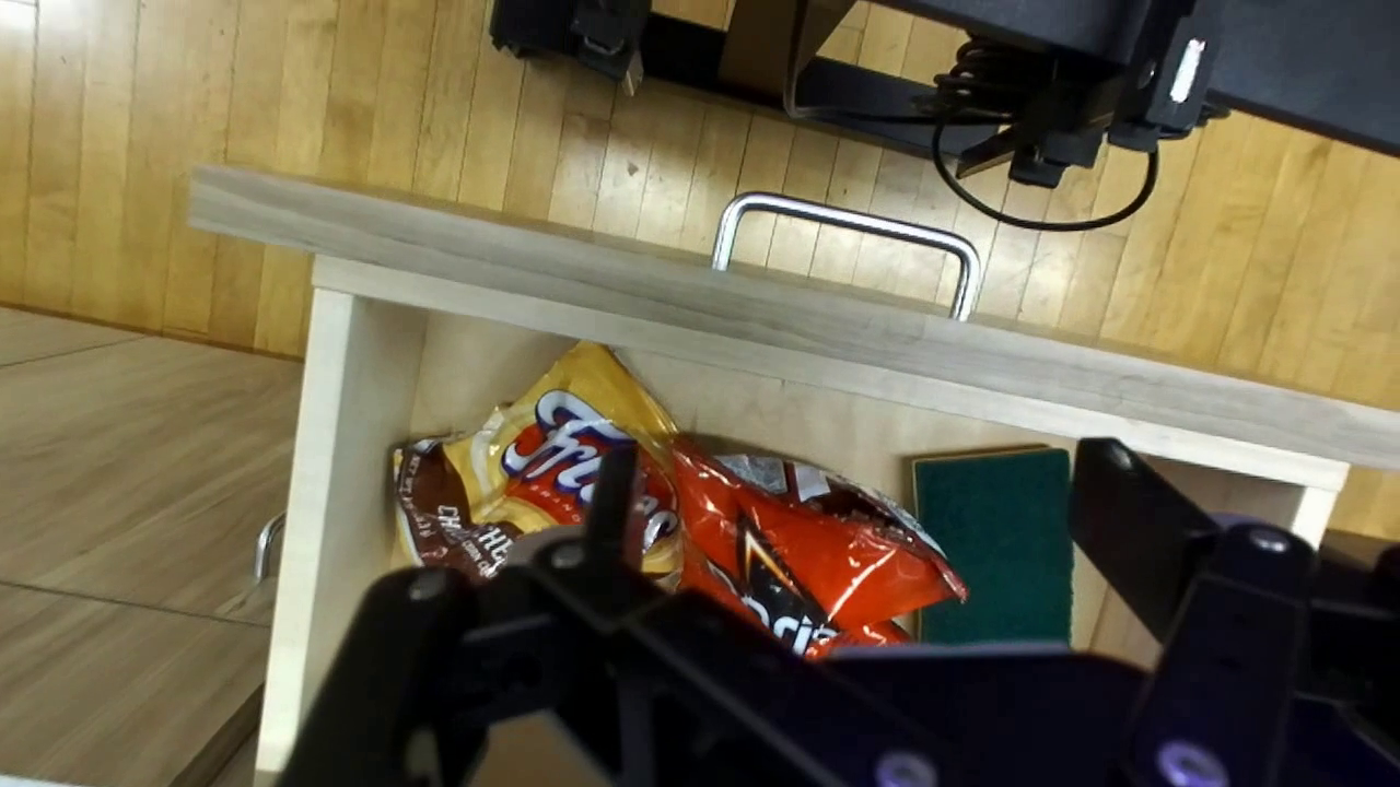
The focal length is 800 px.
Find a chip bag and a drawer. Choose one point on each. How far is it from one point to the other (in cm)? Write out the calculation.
Chip bag: at (493, 484), depth ≈ 33.9 cm
Drawer: at (416, 367), depth ≈ 34.9 cm
Gap in the image plane ≈ 6.2 cm
Depth gap = 34.9 - 33.9 = 1.0 cm
Distance = √(gap in the image plane² + depth gap²) = √(6.2² + 1.0²) = 6.3 cm
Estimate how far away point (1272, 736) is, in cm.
7.4
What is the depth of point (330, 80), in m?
1.010
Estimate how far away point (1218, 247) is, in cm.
114.0
